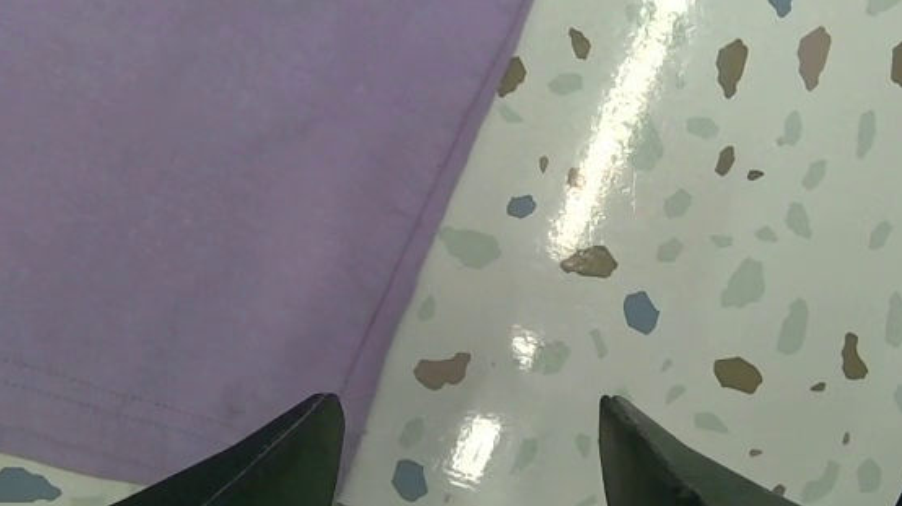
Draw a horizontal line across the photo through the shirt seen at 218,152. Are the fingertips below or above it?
below

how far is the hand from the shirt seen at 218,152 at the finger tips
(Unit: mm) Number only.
117

